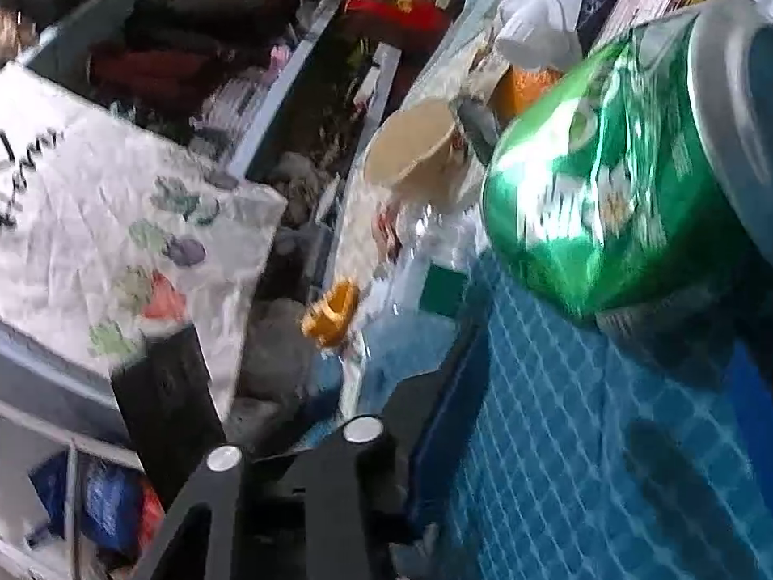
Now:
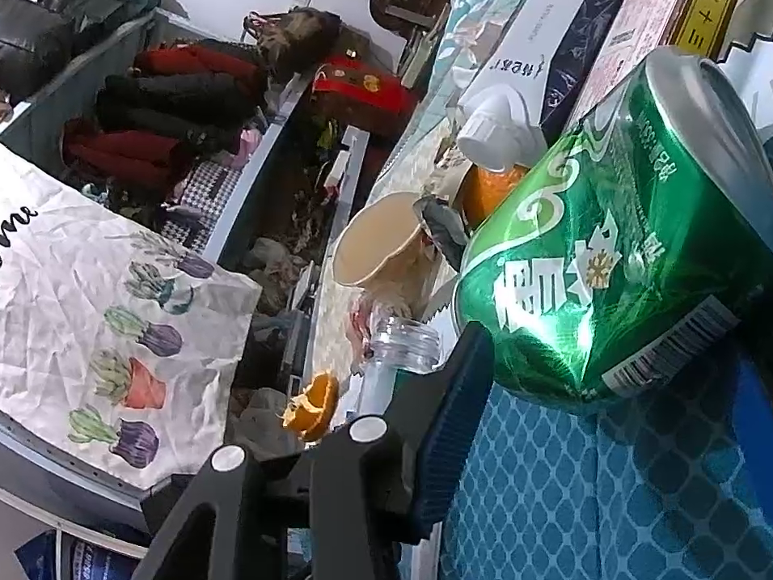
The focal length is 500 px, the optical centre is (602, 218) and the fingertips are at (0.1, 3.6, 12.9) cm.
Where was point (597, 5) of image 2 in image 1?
out of view
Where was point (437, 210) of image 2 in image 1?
[471, 109]
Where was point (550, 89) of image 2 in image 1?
out of view
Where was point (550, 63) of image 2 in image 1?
out of view
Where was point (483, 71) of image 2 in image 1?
out of view
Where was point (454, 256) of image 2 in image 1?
[484, 154]
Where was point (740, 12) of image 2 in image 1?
out of view
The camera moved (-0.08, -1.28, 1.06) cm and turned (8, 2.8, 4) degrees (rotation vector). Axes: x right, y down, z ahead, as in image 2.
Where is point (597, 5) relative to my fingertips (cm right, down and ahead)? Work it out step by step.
Same point in image 1: out of view, so can't triangulate
Estimated depth: about 21.4 cm
Right of the camera: about -0.2 cm
Down from the camera: about -9.7 cm
Offset = (right, down, depth) - fingertips = (-0.2, -9.7, 21.4) - (0.1, 3.6, 12.9) = (-0.3, -13.3, 8.5) cm
Is that point where the fingertips would close? no
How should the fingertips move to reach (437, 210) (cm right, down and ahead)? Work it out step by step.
Same point in image 1: (471, 109)
Lens distortion: too large to triangulate
Estimated depth: about 23.8 cm
Right of the camera: about -8.2 cm
Down from the camera: about -0.4 cm
Offset = (right, down, depth) - fingertips = (-8.2, -0.4, 23.8) - (0.1, 3.6, 12.9) = (-8.3, -4.0, 10.9) cm
Is that point where the fingertips would close? no
